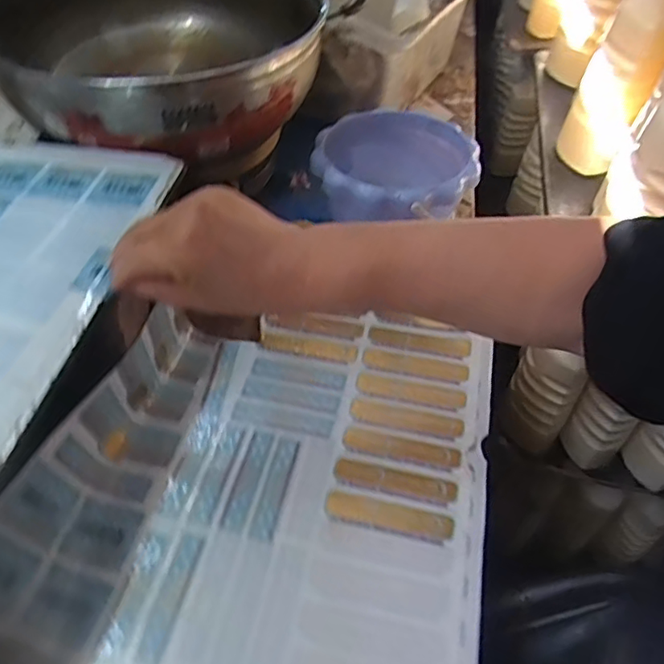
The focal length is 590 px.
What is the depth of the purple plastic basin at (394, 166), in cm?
57.4
